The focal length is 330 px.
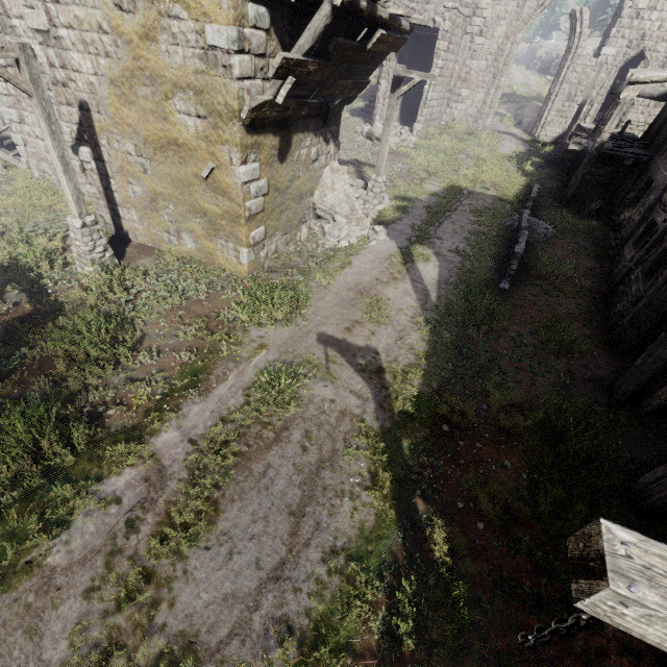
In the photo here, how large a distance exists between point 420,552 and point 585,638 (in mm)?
2265

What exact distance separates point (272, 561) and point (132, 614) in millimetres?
1751

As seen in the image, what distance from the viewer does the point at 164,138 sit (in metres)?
8.38

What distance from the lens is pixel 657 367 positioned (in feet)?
22.5

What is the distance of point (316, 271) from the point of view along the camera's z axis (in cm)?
1026

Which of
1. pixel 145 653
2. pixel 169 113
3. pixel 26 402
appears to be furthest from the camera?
pixel 169 113

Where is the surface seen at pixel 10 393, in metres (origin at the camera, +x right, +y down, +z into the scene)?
(-6.55, 1.22, 6.77)

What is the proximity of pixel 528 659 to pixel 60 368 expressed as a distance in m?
9.44

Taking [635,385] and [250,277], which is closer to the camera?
[635,385]

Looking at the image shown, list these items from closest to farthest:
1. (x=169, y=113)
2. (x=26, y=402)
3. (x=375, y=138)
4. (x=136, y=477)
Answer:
1. (x=136, y=477)
2. (x=26, y=402)
3. (x=169, y=113)
4. (x=375, y=138)

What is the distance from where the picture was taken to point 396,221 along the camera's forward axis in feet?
42.6

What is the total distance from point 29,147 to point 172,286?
9.73 m

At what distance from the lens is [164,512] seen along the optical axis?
16.4 ft

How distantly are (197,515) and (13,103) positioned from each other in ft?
51.5

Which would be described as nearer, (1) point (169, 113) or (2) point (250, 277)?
(1) point (169, 113)

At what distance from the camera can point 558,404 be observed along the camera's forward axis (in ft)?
22.0

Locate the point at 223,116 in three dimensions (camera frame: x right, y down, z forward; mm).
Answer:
(-2448, -4838, 7426)

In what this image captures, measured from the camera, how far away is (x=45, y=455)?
5762mm

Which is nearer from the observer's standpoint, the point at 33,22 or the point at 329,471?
the point at 329,471

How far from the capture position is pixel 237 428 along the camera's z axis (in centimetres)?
611

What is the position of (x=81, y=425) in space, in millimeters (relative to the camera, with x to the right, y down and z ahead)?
(-4395, 1611, 5824)

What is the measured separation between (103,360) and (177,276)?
3340mm

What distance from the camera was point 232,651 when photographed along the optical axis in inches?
155
